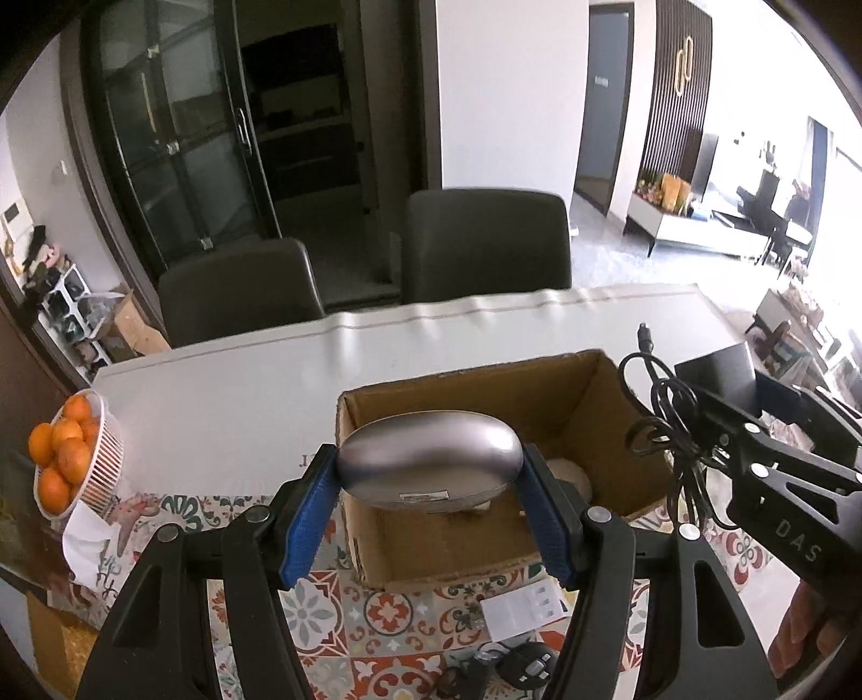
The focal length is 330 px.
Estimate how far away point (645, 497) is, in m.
0.221
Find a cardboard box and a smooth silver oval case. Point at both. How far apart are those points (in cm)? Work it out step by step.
Cardboard box: pixel (567, 404), depth ≈ 32.2 cm
Smooth silver oval case: pixel (426, 460), depth ≈ 9.7 cm
Difference in the image plane ≈ 14.6 cm
Depth difference = 32.2 - 9.7 = 22.5 cm
Total distance = √(difference in the image plane² + depth difference²) = √(14.6² + 22.5²) = 26.8 cm
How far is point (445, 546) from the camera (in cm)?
29.9
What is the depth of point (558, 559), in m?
0.065
